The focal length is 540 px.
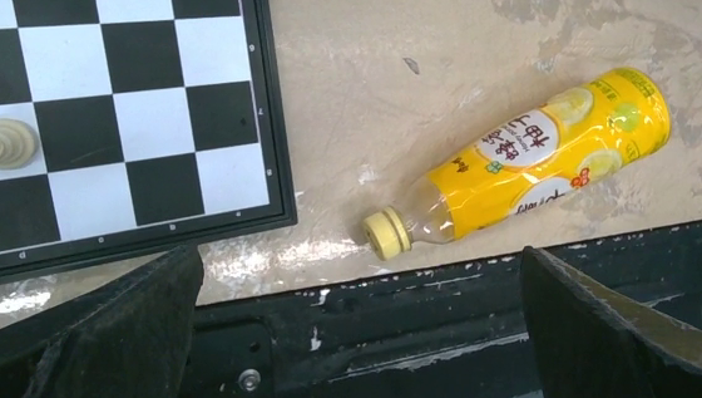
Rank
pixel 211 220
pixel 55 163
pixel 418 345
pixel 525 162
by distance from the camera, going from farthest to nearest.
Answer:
pixel 418 345, pixel 525 162, pixel 211 220, pixel 55 163

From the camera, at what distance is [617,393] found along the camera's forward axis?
0.090 meters

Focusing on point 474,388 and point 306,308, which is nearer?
point 306,308

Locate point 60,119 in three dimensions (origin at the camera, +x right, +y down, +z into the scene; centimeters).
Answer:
(-14.3, -3.9, 27.3)

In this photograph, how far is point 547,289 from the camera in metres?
0.124

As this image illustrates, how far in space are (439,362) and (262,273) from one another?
145mm

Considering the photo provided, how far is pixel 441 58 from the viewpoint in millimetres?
361

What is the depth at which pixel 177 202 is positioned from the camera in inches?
11.74

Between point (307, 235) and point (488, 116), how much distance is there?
154 mm

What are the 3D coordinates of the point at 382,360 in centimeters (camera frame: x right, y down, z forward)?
(2.3, 11.0, 37.5)

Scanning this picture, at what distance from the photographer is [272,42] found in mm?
302

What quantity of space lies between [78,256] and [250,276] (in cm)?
9.6

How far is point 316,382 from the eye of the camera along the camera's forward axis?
0.359m

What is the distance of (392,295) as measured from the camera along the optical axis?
1.220 ft

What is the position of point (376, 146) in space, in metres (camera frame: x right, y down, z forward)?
(0.018, -0.035, 0.354)

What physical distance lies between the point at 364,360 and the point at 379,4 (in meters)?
0.236

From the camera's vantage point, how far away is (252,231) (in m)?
0.312

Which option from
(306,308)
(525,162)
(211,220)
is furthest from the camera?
(306,308)

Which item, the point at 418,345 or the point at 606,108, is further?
the point at 418,345

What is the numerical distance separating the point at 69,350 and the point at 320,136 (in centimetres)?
26.4

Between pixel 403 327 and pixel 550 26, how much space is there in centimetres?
24.5

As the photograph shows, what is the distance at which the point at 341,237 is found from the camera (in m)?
0.355

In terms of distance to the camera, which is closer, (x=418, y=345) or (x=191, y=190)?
(x=191, y=190)
